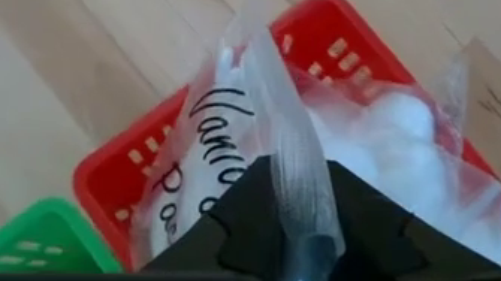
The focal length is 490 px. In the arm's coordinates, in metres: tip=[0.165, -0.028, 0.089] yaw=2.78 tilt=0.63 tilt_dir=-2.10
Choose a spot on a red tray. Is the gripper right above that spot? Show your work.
Red tray: pixel (323, 29)
Going straight down, the gripper lands at: (243, 196)
Gap right in the image ~ 0.023 m
Gap up in the image ~ 0.058 m
Image right, in the arm's axes = (cos(yaw), sin(yaw)) = (cos(2.78), sin(2.78)) = (-0.935, 0.354)
Image up, in the arm's axes = (-sin(yaw), cos(yaw)) = (-0.354, -0.935)
Move = gap right * image right + gap up * image up = 0.023 * (-0.935, 0.354) + 0.058 * (-0.354, -0.935) = (-0.042, -0.046) m
New position = tip + move = (0.165, -0.028) + (-0.042, -0.046) = (0.123, -0.074) m
Length of the move = sqrt((-0.042)**2 + (-0.046)**2) = 0.062 m
Lined up (within 0.02 m)? 0.062 >= 0.02, so no
